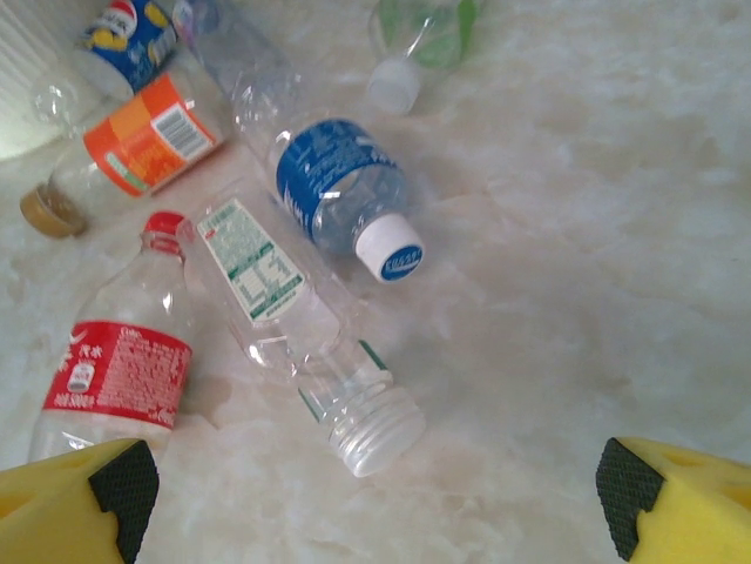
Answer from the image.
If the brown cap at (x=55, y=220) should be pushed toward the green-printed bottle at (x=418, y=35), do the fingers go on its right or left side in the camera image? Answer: Left
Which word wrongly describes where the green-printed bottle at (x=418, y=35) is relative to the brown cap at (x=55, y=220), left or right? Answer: Left
